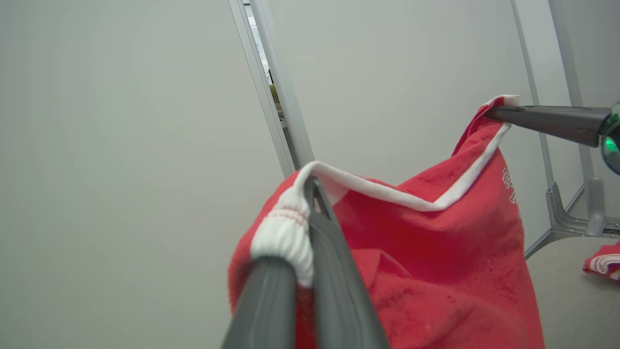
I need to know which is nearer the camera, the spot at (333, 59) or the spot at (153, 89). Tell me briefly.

Closer: the spot at (153, 89)

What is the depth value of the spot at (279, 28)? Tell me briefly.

It's about 51.2 centimetres away.

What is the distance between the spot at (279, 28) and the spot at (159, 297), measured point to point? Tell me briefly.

roughly 58.0 centimetres

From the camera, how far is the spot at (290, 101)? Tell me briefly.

About 52.0 centimetres from the camera.

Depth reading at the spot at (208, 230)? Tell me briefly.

Roughly 44.6 centimetres.

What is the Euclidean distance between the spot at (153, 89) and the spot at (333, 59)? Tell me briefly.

Estimated: 38.1 centimetres.

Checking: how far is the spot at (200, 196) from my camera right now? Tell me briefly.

Somewhere near 44.3 centimetres.

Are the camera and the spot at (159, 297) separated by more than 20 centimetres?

Yes.

